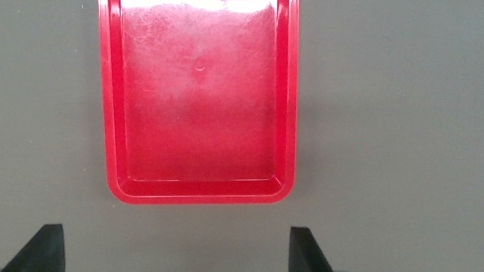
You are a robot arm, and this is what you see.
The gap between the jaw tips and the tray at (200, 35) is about forty centimetres.
